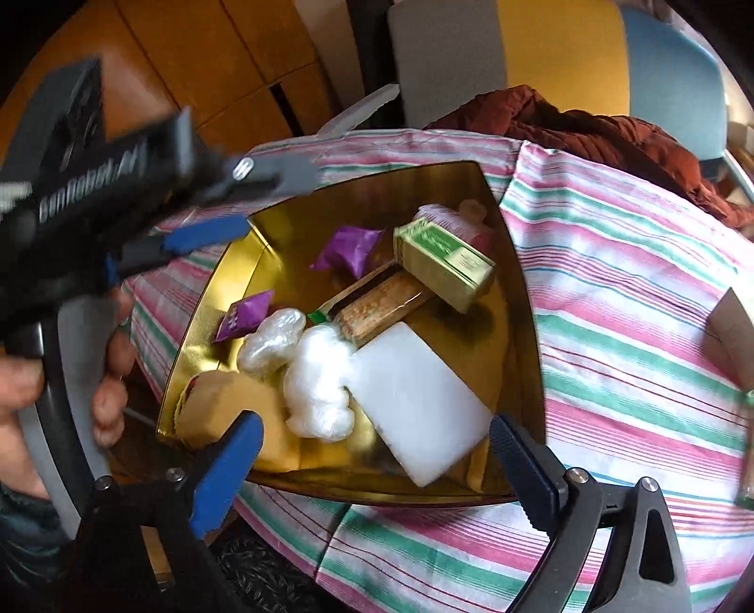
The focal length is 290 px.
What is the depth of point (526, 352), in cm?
15.3
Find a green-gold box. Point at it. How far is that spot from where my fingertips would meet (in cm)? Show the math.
Where the fingertips would meet: pixel (378, 411), depth ~ 12.9 cm
Green-gold box: pixel (443, 264), depth ~ 17.8 cm
Ahead = object depth - fingertip depth = 17.8 - 12.9 = 4.9 cm
Right of the fingertips ~ 4.2 cm
Down from the fingertips ~ -7.8 cm
Distance = sqrt(ahead**2 + right**2 + down**2) = sqrt(4.9**2 + 4.2**2 + (-7.8)**2) = 10.1 cm
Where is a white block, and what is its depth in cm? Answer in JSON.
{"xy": [420, 401], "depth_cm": 16.0}
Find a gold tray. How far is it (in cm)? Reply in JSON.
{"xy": [523, 302], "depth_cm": 15.2}
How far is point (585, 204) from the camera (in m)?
0.230
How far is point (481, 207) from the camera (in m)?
0.222
